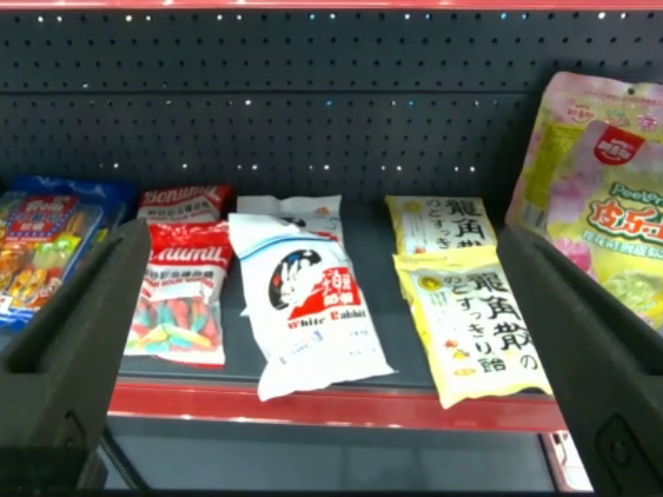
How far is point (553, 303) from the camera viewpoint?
10.3 cm

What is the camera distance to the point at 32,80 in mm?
517

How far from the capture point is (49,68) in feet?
1.666

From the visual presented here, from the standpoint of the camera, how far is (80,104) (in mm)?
539

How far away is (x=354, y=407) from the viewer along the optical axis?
0.464 meters

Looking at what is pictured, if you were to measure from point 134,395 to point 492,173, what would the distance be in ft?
1.700

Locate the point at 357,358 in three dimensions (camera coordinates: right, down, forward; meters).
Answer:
(0.025, 0.109, 0.454)

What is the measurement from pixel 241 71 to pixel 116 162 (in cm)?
22.5

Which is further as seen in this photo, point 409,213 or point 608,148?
point 409,213

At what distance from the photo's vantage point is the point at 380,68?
0.520 metres

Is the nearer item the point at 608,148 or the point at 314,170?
the point at 608,148

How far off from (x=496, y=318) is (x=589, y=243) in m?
0.118

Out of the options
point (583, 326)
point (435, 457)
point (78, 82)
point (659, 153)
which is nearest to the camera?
point (583, 326)

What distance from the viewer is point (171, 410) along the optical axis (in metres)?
0.456

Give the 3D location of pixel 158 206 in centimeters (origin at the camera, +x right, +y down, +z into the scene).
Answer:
(-23.4, -5.7, 59.7)

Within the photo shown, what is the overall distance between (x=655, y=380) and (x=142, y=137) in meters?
0.602

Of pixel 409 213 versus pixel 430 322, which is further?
pixel 409 213

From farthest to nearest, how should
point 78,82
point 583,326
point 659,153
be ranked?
point 78,82, point 659,153, point 583,326

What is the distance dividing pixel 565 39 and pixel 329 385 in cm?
44.1

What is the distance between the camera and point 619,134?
1.555 ft

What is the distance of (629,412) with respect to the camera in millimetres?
80

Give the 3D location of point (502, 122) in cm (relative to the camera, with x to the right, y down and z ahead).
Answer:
(20.6, -15.4, 57.4)

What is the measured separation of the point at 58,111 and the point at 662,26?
0.684 meters
